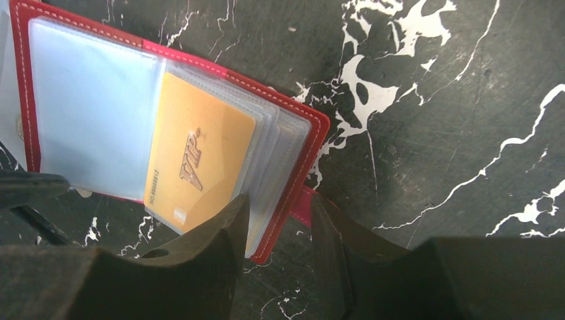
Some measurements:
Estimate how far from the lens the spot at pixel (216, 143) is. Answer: 140 millimetres
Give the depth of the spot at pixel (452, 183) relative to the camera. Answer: 135 millimetres
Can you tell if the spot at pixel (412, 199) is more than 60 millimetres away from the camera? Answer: yes
